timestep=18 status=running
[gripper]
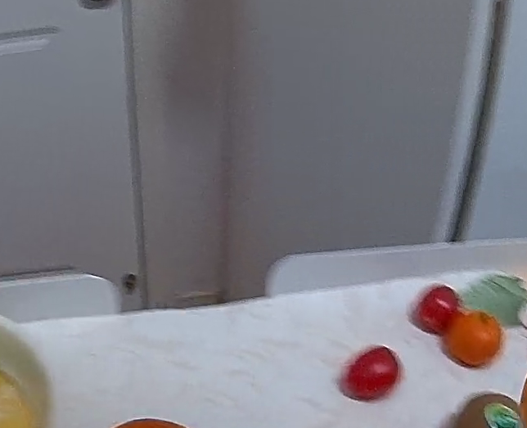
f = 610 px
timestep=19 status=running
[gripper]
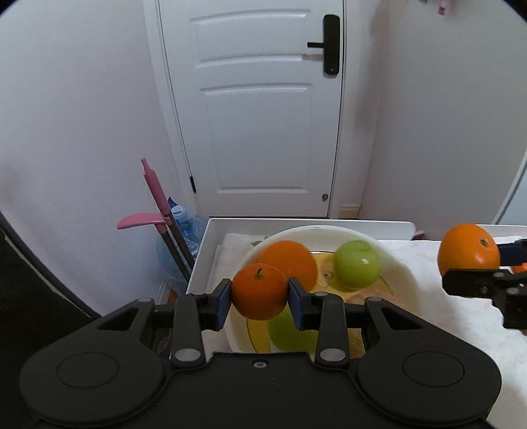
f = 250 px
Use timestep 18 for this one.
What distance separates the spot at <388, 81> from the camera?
About 59.9 centimetres from the camera.
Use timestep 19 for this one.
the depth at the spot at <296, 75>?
Looks like 89.0 centimetres.
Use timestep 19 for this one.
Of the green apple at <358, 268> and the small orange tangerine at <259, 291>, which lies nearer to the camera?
The small orange tangerine is nearer the lens.
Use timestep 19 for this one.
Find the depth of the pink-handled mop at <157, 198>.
Around 39.9 centimetres.
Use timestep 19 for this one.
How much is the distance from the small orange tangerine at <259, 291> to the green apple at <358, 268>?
I get 13.5 centimetres.
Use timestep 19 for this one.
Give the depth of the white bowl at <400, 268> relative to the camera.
Approximately 23.9 centimetres.
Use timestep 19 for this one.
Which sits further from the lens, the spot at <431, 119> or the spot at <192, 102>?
Probably the spot at <192, 102>.
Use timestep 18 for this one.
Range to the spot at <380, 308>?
Looks like 42.8 centimetres.
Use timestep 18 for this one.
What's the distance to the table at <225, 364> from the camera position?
Somewhere near 36.7 centimetres.
